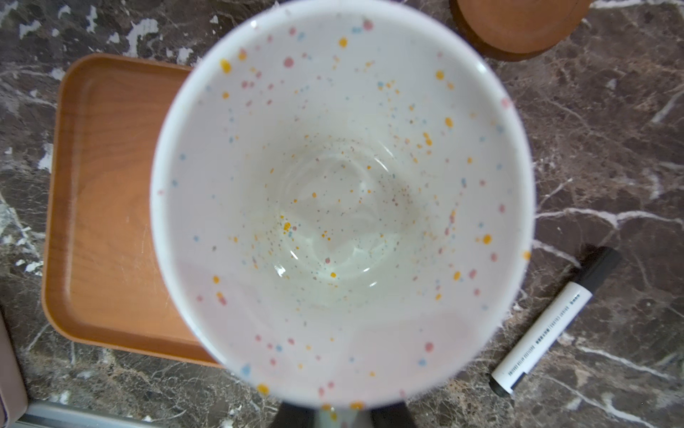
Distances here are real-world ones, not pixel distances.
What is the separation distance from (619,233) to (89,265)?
457 mm

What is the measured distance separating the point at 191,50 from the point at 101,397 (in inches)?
11.85

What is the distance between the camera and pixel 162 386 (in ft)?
0.711

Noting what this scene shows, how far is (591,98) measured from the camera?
19.8 centimetres

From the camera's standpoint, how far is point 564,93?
19.8cm

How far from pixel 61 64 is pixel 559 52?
1.374ft

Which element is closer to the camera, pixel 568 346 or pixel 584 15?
pixel 584 15

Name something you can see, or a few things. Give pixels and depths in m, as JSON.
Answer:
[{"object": "black cap", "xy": [597, 269], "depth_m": 0.192}]

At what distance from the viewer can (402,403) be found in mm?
61

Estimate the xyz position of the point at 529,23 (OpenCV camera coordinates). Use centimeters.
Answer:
(14.8, -14.0, 18.7)

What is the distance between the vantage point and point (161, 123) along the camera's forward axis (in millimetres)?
203

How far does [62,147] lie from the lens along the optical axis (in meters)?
0.197

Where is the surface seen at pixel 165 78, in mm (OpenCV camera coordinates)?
(-146, -107, 200)

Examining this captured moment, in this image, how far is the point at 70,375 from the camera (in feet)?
0.715

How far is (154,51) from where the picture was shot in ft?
0.668

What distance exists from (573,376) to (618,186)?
0.518ft
